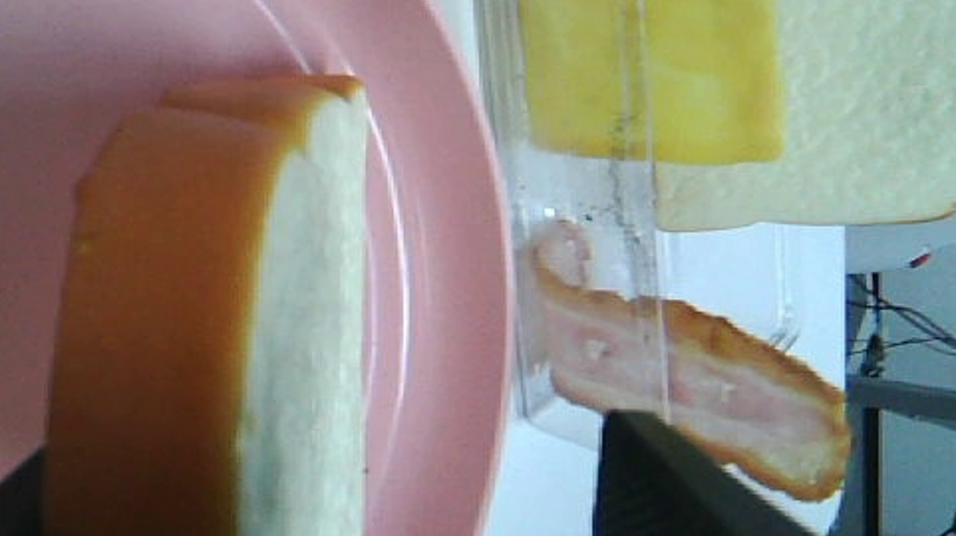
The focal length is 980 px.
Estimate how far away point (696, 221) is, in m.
0.370
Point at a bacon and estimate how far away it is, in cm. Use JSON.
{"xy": [768, 419], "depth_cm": 25.8}
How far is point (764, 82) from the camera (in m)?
0.240
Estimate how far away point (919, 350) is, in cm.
328.0
